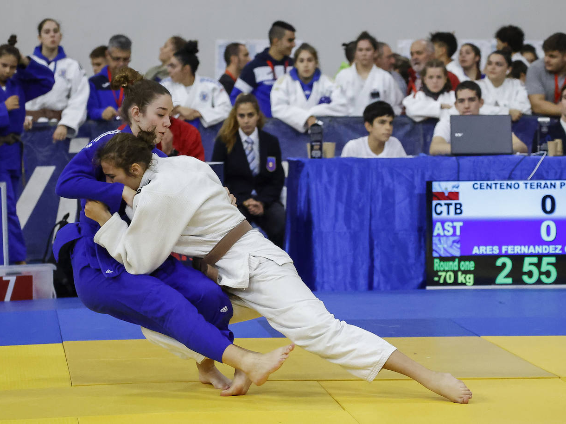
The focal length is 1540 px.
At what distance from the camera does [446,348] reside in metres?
7.58

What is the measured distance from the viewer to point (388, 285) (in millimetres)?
11451

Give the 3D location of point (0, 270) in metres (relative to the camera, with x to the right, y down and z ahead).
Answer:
(-2.05, 0.42, 11.18)

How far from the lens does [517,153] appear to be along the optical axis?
41.7 ft

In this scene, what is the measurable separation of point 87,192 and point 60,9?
47.1 ft

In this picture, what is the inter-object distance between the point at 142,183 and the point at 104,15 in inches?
568

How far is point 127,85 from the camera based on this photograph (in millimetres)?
6514

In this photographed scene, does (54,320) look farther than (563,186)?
No

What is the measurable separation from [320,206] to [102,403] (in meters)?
6.02

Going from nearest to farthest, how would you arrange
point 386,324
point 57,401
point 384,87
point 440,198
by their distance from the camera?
point 57,401 → point 386,324 → point 440,198 → point 384,87

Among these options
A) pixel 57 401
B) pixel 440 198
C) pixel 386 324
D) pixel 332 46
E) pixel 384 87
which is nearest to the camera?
pixel 57 401

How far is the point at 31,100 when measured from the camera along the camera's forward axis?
47.8 ft

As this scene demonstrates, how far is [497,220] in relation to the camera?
36.7ft

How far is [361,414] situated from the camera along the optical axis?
5277 millimetres

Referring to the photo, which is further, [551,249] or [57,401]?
[551,249]

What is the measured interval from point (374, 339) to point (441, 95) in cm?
935

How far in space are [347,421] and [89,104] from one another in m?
9.67

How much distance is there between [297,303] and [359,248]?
5799 mm

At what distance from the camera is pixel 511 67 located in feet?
58.7

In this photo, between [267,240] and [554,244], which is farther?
[554,244]

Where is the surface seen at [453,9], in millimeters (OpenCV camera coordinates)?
(2360, -2805, 21321)

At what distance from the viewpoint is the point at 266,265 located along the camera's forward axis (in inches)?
229

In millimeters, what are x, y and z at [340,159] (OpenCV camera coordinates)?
(425, -396, 11491)
